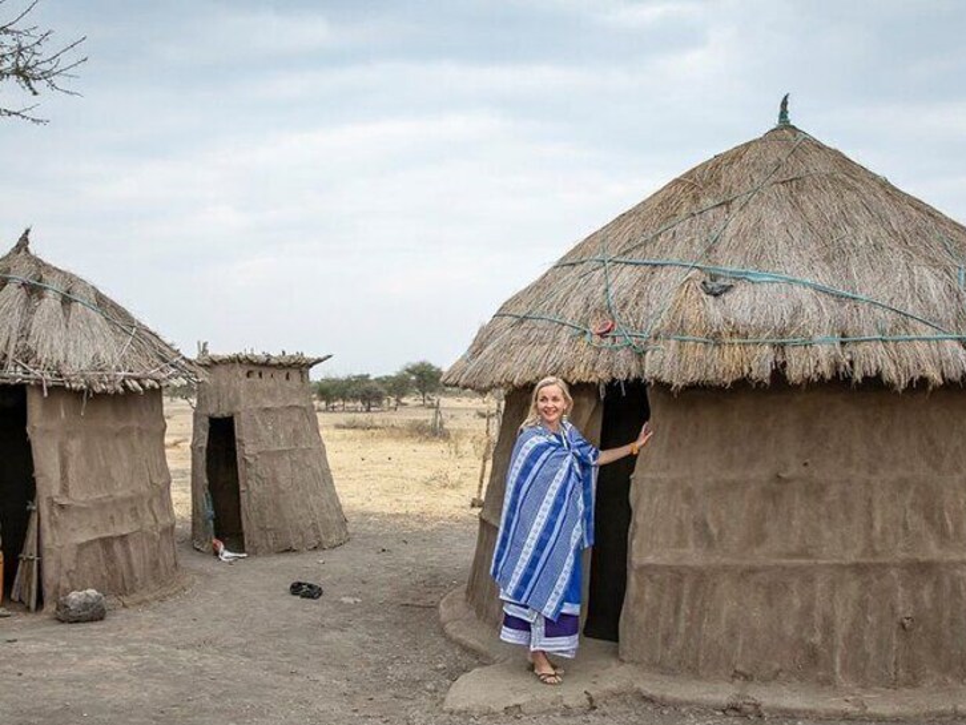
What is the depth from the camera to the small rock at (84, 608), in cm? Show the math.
Opposite edges: (54, 612), (107, 606)
True size across the line of sight ≈ 41.9 cm
Size in pixels = √((107 − 54)² + (612 − 606)²) = 53 px
Focal length ≈ 990 px
Distance from the camera = focal length × true size ÷ size in pixels = 990 × 41.9 ÷ 53 = 782.7 cm
